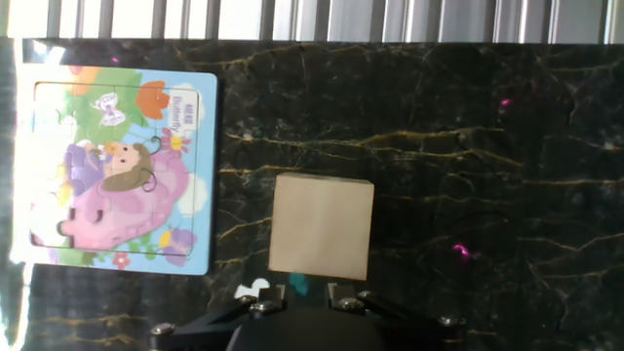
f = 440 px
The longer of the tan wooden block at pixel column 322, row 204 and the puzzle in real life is the puzzle.
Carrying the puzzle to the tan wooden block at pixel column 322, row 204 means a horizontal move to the right in the frame.
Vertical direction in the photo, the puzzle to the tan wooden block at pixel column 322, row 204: down.
